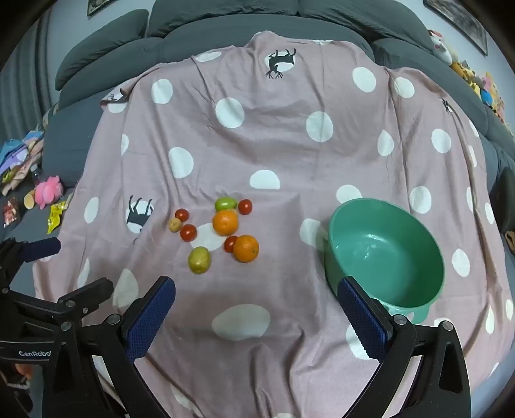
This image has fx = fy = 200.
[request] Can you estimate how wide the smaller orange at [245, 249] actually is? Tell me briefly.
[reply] Something like 3.9cm.
